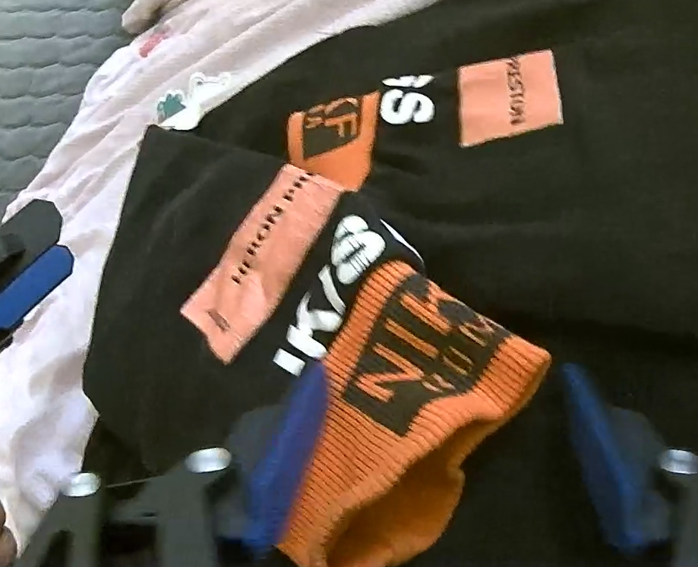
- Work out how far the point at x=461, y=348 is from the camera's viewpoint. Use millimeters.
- 112 millimeters.
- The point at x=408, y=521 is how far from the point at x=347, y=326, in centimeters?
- 5.6 centimeters.
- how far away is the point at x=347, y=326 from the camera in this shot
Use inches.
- 5.2 inches.
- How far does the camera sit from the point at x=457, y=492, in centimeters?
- 10.7 centimeters.
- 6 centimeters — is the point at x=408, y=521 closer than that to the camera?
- No.
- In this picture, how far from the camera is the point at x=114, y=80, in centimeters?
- 49.8 centimeters.
